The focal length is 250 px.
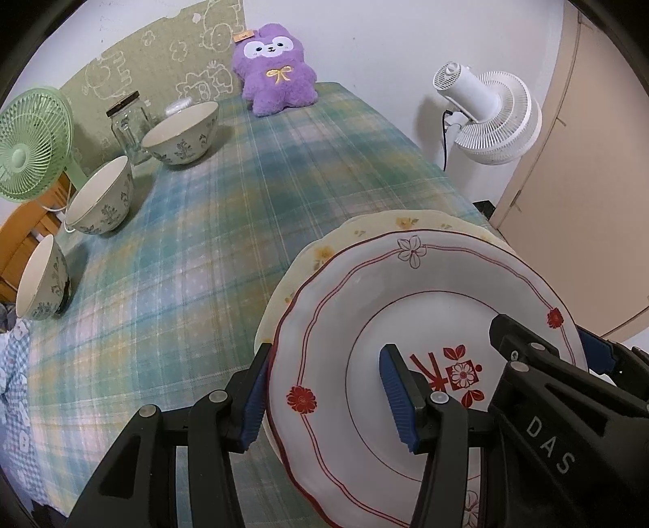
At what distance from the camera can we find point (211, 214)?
0.241m

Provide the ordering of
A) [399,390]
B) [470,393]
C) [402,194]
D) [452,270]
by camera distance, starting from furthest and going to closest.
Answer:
1. [402,194]
2. [452,270]
3. [470,393]
4. [399,390]

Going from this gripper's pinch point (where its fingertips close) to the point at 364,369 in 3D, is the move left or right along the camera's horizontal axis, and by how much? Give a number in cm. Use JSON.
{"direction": "right", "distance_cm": 2.0}

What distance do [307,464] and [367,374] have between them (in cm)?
5.7

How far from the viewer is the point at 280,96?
0.330 meters

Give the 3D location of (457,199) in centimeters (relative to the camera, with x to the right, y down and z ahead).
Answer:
(14.0, -9.0, 23.2)

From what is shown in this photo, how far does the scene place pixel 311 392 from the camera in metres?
0.099

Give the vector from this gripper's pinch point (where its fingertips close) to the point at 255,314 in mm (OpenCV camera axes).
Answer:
(-54, -11, 54)

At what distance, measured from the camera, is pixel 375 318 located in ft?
0.451

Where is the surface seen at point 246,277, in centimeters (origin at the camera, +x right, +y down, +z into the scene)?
(-6.7, -0.5, 20.0)

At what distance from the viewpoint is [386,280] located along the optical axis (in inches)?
5.51

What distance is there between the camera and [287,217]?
0.751 feet

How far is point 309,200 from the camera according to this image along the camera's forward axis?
9.35 inches

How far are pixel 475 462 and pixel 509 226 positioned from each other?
1.305m

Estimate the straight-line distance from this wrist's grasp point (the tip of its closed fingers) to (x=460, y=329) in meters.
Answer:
0.080

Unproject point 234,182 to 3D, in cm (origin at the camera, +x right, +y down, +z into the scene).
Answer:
(-11.0, -11.9, 26.3)

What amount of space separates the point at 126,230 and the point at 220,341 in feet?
0.753

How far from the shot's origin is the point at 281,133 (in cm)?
31.3

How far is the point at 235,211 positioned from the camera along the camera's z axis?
0.239 m

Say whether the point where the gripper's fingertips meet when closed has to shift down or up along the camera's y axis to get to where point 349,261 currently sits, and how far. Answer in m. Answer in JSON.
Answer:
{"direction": "up", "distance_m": 0.046}

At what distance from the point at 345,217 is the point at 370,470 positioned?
0.199 metres

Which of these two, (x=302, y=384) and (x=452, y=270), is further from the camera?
(x=452, y=270)

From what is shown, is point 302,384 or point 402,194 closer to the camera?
point 302,384

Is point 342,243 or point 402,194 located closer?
point 342,243

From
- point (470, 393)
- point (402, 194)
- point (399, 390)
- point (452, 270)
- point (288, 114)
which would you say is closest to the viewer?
point (399, 390)

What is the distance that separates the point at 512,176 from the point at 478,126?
70.0 cm

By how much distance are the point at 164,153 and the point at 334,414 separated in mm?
342
